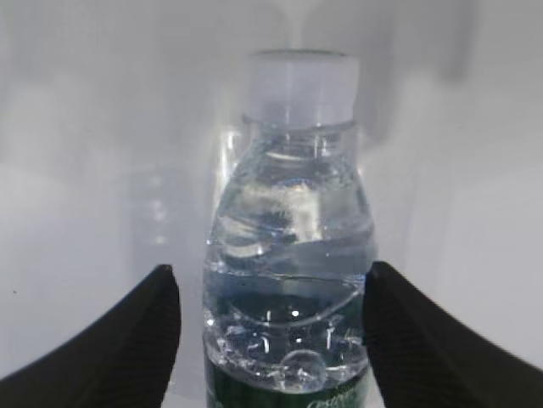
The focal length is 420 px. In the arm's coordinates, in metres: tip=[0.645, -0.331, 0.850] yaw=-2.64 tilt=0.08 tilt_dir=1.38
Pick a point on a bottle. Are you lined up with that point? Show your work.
Bottle: pixel (287, 346)
Going straight down, the gripper lands at: (273, 194)
Offset right in the image ≈ 0.006 m
Offset up in the image ≈ -0.020 m
Image right, in the arm's axes = (cos(yaw), sin(yaw)) = (cos(-2.64), sin(-2.64)) = (-0.877, -0.481)
Image up, in the arm's axes = (-sin(yaw), cos(yaw)) = (0.481, -0.877)
Move = offset right · image right + offset up · image up = 0.006 · (-0.877, -0.481) + (-0.020) · (0.481, -0.877) = (-0.015, 0.015) m
New position = tip + move = (0.645, -0.331) + (-0.015, 0.015) = (0.630, -0.316) m
Distance to move = √((-0.015)² + 0.015²) = 0.021 m
Lined up (within 0.02 m)? 0.021 ≥ 0.02, so no
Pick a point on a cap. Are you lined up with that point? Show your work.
Cap: pixel (300, 89)
Going straight down, the gripper lands at: (273, 194)
Offset right in the image ≈ 0.009 m
Offset up in the image ≈ 0.042 m
Image right, in the arm's axes = (cos(yaw), sin(yaw)) = (cos(-2.64), sin(-2.64)) = (-0.877, -0.481)
Image up, in the arm's axes = (-sin(yaw), cos(yaw)) = (0.481, -0.877)
Move = offset right · image right + offset up · image up = 0.009 · (-0.877, -0.481) + 0.042 · (0.481, -0.877) = (0.012, -0.041) m
New position = tip + move = (0.645, -0.331) + (0.012, -0.041) = (0.657, -0.372) m
Distance to move = √(0.012² + (-0.041)²) = 0.043 m
Lined up (within 0.02 m)? 0.043 ≥ 0.02, so no
